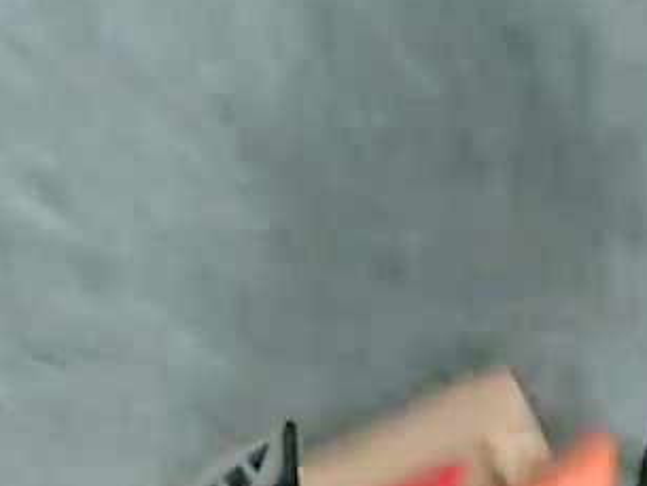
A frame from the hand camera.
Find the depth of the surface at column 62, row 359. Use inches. 5.6 in
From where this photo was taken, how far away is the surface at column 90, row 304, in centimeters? 14.1 cm
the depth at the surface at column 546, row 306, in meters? 0.145 m
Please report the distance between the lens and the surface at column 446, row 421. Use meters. 0.147 m
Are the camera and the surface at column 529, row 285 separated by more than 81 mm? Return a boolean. true
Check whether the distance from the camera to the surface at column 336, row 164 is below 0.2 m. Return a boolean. true
